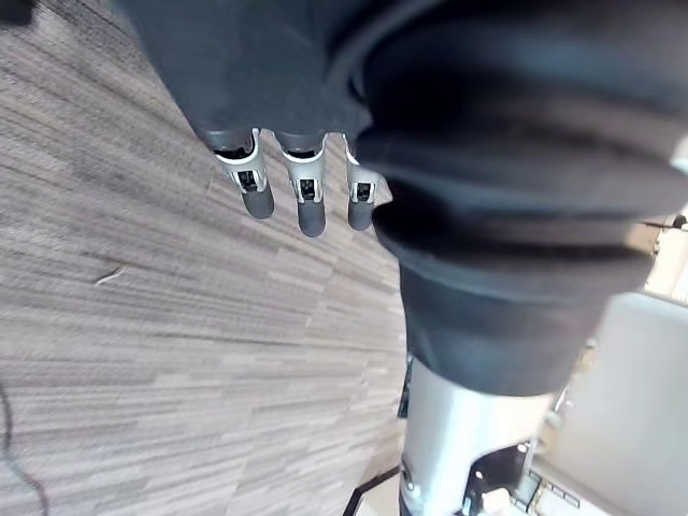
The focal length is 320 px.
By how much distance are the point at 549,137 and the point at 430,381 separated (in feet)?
0.218

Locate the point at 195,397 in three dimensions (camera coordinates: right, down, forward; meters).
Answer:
(-0.376, 0.301, 0.775)

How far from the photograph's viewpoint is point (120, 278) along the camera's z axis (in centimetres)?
56.9

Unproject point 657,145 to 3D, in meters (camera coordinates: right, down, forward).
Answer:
(0.047, -0.019, 0.049)

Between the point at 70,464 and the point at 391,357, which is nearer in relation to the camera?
the point at 70,464

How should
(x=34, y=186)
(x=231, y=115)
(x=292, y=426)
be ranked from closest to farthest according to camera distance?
1. (x=231, y=115)
2. (x=34, y=186)
3. (x=292, y=426)

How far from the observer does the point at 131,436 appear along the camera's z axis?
69.2 cm

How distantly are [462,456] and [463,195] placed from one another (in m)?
0.085

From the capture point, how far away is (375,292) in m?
1.171

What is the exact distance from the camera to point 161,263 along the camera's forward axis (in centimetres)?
60.9

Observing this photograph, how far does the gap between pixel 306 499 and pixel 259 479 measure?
0.407 meters

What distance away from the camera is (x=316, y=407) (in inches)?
45.82

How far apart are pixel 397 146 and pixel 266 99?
0.115 feet

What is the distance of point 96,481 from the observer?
66.9 cm

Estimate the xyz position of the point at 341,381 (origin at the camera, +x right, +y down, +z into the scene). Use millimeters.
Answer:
(-44, 414, 1217)

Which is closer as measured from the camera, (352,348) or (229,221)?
(229,221)

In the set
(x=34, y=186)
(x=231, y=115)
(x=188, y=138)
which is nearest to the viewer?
(x=231, y=115)

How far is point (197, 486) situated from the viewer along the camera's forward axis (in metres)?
0.881

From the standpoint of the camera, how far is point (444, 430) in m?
0.098

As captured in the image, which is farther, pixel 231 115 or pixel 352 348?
pixel 352 348

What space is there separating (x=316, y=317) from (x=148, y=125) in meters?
0.640

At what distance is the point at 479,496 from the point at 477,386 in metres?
0.063

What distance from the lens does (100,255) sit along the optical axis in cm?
53.5
